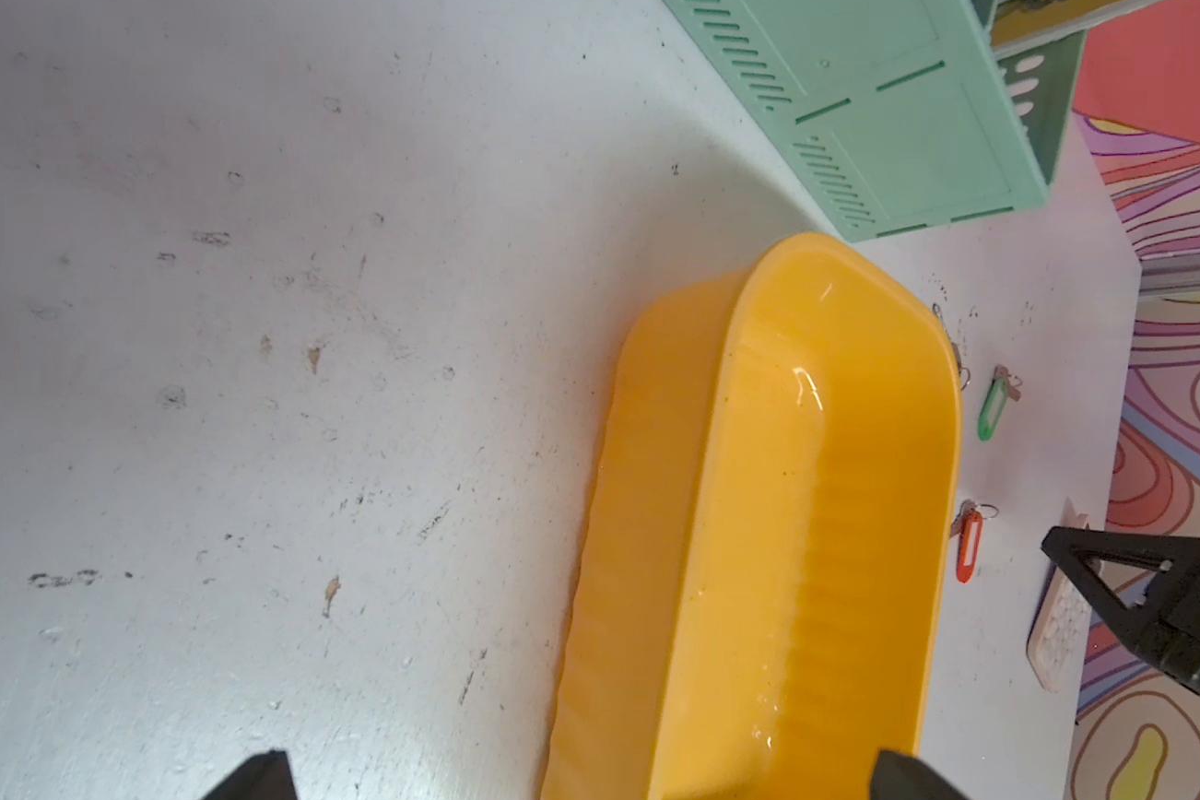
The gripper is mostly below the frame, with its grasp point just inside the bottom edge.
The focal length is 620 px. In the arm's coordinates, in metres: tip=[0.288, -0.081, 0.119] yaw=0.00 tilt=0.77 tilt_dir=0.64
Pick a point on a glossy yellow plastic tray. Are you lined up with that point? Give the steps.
Glossy yellow plastic tray: at (768, 526)
Spot straight below the gripper: (351, 615)
Gap right in the image ≈ 0.196 m
Gap up in the image ≈ 0.004 m
Image right, in the arm's axes = (cos(yaw), sin(yaw)) = (cos(0.00), sin(0.00)) = (1.000, 0.000)
Image up, in the arm's axes = (-sin(yaw), cos(yaw)) = (0.000, 1.000)
Move = gap right × image right + gap up × image up = 0.196 × (1.000, 0.000) + 0.004 × (0.000, 1.000) = (0.196, 0.004) m
Target = tip + move = (0.288, -0.081) + (0.196, 0.004) = (0.484, -0.077) m
Length of the move = √(0.196² + 0.004²) = 0.196 m
Lined up (within 0.02 m)? 0.196 ≥ 0.02, so no
